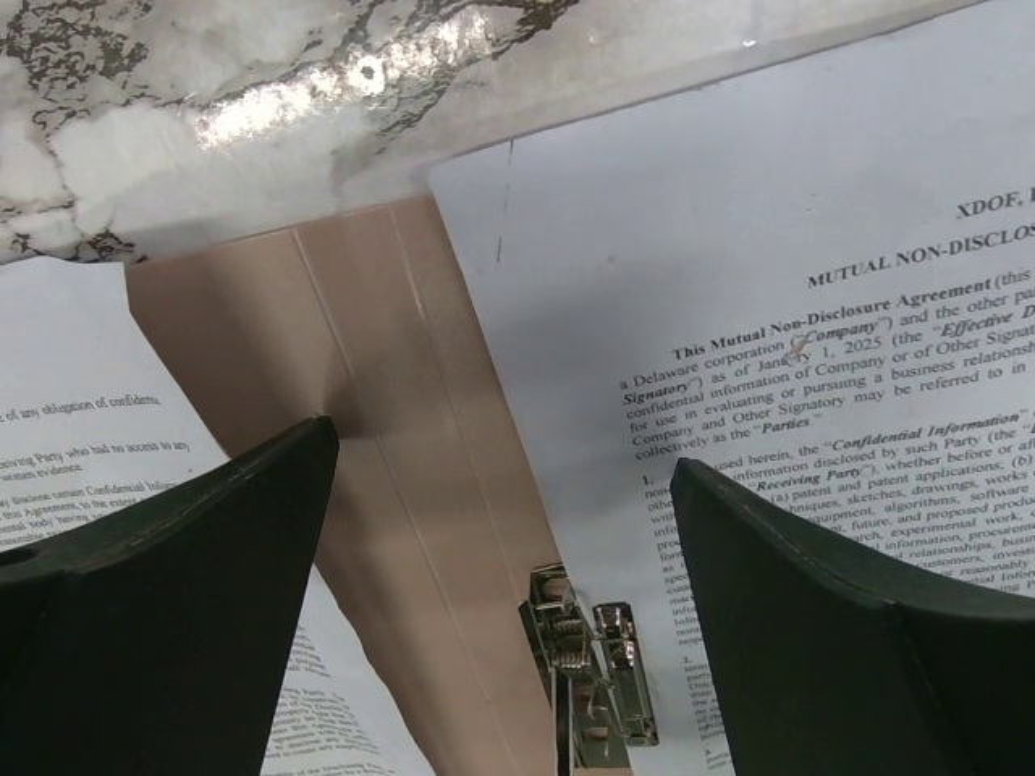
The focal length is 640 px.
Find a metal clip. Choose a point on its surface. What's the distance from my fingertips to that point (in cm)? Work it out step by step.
Where the fingertips would meet: at (494, 475), depth ≈ 14.9 cm
Metal clip: at (599, 695), depth ≈ 19.8 cm
Ahead = object depth − fingertip depth = 19.8 − 14.9 = 4.9 cm
Right of the fingertips ≈ 3.1 cm
Down from the fingertips ≈ 7.6 cm
Straight-line distance = √(ahead² + right² + down²) = √(4.9² + 3.1² + 7.6²) = 9.6 cm
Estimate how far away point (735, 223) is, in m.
0.126
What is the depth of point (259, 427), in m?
0.157
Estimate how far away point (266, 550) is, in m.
0.117
